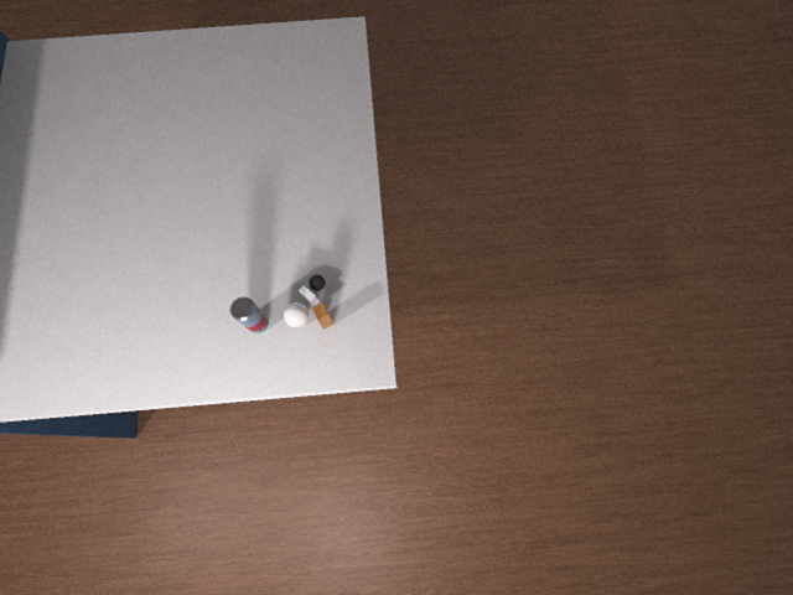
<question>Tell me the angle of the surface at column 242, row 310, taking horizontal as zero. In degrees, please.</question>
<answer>Around 1 degree.</answer>
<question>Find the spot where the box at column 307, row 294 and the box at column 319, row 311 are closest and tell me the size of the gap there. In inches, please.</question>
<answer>Around 1.2 in.</answer>
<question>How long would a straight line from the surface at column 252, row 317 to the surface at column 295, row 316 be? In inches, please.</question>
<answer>Around 4.1 in.</answer>
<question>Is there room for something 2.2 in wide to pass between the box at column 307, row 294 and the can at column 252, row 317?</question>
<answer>Yes.</answer>
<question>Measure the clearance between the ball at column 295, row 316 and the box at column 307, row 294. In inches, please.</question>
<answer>Around 0.7 in.</answer>
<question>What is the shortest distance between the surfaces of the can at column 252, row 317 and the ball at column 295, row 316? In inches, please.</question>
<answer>Around 1.6 in.</answer>
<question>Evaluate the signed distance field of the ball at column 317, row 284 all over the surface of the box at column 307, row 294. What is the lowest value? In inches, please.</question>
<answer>Around 0.4 in.</answer>
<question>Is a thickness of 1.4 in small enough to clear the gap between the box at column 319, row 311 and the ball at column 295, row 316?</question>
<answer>No.</answer>
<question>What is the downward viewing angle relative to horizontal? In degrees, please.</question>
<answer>Around 73 degrees.</answer>
